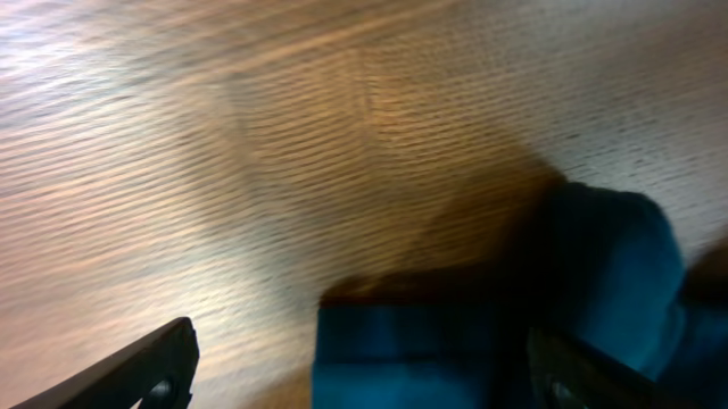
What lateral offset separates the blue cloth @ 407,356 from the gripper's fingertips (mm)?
Right: 15 mm.
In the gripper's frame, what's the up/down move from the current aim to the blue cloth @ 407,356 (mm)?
Down: 26 mm.
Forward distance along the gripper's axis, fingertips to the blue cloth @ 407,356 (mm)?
Roughly 17 mm.
